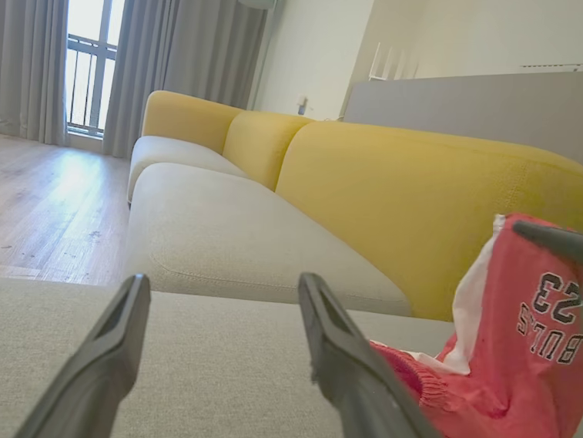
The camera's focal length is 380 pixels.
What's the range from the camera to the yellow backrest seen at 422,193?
Depth: 92.3 cm.
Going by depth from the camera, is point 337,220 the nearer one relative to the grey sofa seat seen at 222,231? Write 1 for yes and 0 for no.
0
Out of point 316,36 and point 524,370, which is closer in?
It's point 524,370.
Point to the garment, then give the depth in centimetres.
531,347, 32.0 cm
